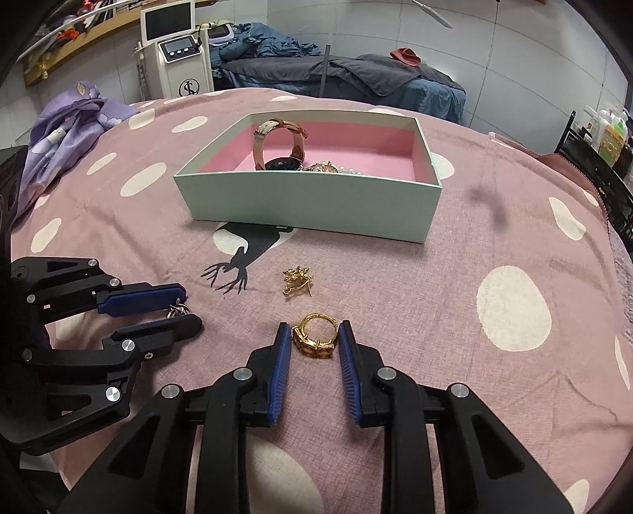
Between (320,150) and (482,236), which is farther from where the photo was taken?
(320,150)

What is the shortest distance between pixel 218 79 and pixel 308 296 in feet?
6.465

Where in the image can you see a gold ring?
(315,336)

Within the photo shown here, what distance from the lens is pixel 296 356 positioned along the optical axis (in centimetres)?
11.6

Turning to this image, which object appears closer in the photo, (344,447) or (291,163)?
(344,447)

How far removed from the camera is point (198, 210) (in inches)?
7.40

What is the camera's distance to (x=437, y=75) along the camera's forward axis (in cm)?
66.8

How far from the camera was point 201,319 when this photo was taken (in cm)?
13.3

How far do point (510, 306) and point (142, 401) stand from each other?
23.3 centimetres

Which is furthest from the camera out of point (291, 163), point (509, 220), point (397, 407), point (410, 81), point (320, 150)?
point (410, 81)

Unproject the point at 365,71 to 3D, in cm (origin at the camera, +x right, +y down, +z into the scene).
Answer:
(16.6, -66.1, 61.5)

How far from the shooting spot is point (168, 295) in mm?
131

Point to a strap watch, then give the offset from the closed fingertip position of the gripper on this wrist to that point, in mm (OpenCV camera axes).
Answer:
[279, 146], offset (-47, -184, 143)

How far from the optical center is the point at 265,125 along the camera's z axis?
191mm

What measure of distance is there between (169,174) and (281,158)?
14.1 centimetres

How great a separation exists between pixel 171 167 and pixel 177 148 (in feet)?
0.210

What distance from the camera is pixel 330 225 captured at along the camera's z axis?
0.171 meters

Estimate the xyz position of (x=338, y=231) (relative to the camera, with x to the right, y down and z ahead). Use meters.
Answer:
(0.016, -0.025, 0.173)

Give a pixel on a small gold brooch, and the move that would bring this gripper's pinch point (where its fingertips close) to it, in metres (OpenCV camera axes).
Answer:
[297,280], offset (-0.012, -0.028, 0.014)

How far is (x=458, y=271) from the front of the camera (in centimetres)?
14.4
